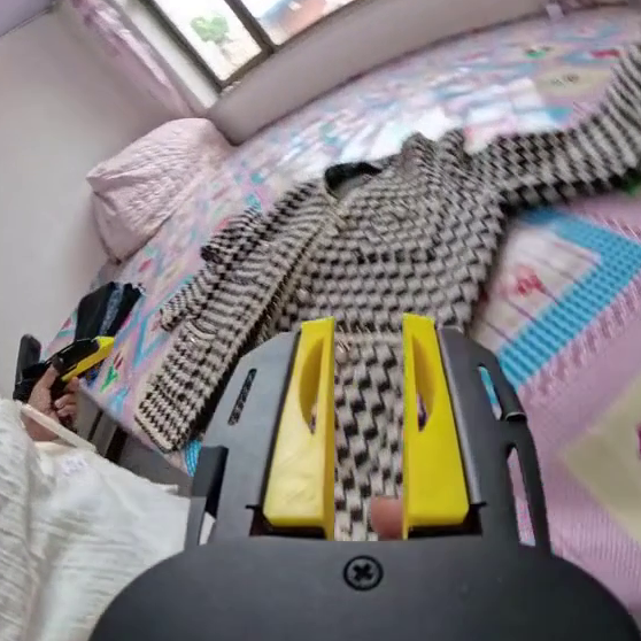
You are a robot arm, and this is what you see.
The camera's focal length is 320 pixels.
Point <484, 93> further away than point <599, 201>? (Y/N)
Y.

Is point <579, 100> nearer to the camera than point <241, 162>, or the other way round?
point <579, 100>

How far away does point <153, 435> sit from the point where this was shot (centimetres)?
45.3

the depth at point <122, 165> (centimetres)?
155.3

